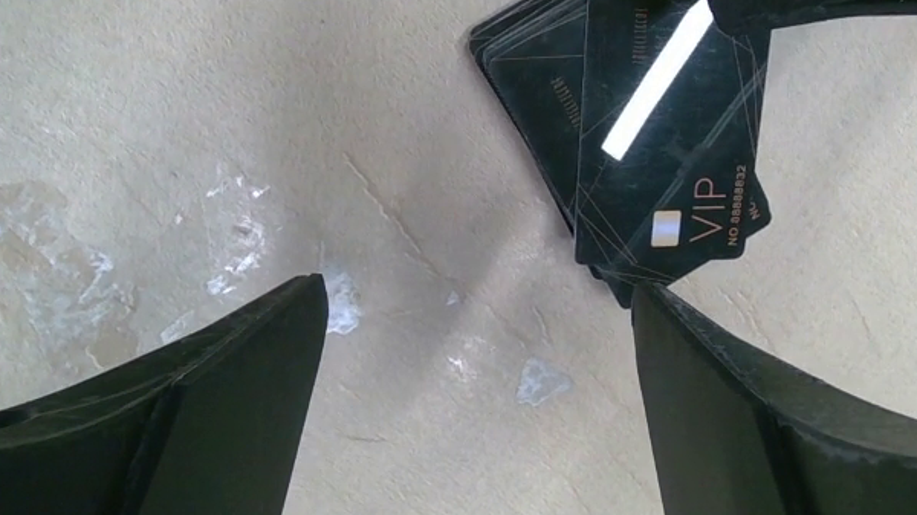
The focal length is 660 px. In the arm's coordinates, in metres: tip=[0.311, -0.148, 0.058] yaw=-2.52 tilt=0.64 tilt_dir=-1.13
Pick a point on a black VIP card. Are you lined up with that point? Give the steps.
Black VIP card: pixel (667, 216)
Going straight down, the gripper lands at: (462, 234)
Gap right in the image ≈ 0.058 m
Gap up in the image ≈ 0.006 m
Image right, in the arm's axes = (cos(yaw), sin(yaw)) = (cos(-2.52), sin(-2.52)) = (-0.813, -0.582)
Image up, in the arm's axes = (-sin(yaw), cos(yaw)) = (0.582, -0.813)
Move = gap right · image right + gap up · image up = 0.058 · (-0.813, -0.582) + 0.006 · (0.582, -0.813) = (-0.044, -0.039) m
Goal = tip + move = (0.311, -0.148) + (-0.044, -0.039) = (0.267, -0.187) m
Length of the move = √((-0.044)² + (-0.039)²) = 0.059 m
Lined up (within 0.02 m)? 0.059 ≥ 0.02, so no
